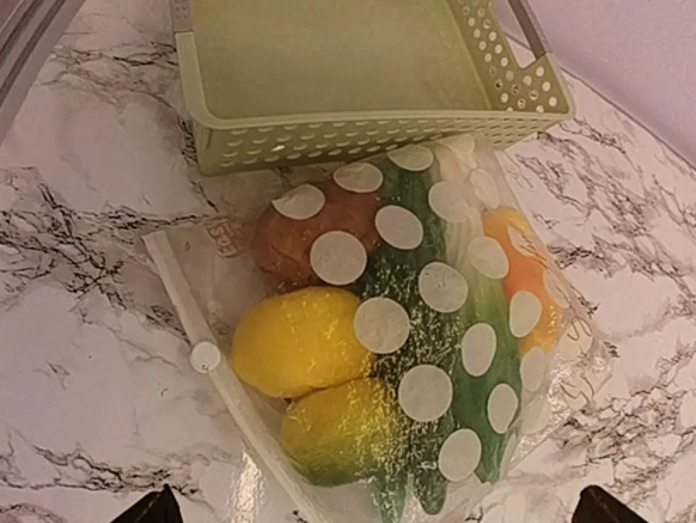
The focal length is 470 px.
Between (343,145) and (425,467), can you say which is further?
(343,145)

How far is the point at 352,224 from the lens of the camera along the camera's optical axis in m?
0.26

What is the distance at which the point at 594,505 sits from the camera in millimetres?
79

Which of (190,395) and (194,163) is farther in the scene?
(194,163)

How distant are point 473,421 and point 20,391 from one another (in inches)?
10.30

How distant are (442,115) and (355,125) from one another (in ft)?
0.18

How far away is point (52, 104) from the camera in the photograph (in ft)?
0.89

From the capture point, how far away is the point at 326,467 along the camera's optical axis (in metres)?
0.22

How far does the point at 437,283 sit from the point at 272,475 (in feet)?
0.51

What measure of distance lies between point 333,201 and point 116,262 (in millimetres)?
138

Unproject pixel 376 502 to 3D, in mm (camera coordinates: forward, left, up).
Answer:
(225, -14, -125)

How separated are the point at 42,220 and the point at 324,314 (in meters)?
0.19

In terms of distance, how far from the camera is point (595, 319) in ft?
1.34

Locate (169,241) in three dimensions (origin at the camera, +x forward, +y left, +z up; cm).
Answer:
(28.1, 11.1, 1.3)

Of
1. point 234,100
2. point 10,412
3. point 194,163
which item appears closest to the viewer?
point 10,412

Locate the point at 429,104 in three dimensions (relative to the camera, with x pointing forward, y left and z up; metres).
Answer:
(0.386, -0.069, 0.134)

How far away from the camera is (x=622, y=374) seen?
1.335 ft

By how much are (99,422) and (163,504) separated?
0.622 feet

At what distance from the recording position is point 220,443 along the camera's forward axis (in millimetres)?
264

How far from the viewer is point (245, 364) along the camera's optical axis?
248 mm

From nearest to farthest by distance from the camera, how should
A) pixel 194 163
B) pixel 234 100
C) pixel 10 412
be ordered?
pixel 10 412
pixel 194 163
pixel 234 100

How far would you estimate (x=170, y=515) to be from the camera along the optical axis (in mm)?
91

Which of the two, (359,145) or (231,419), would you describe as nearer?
(231,419)
